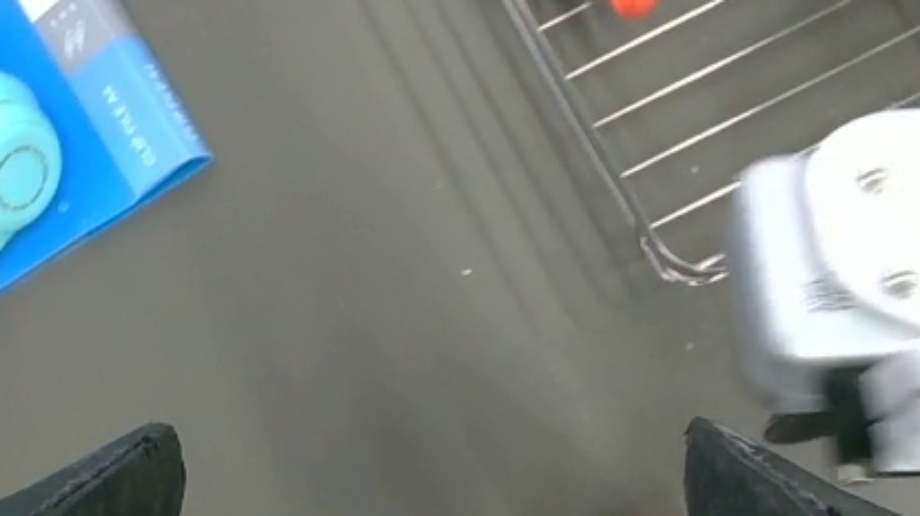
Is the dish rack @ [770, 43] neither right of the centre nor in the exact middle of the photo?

no

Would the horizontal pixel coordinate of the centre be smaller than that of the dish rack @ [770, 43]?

yes

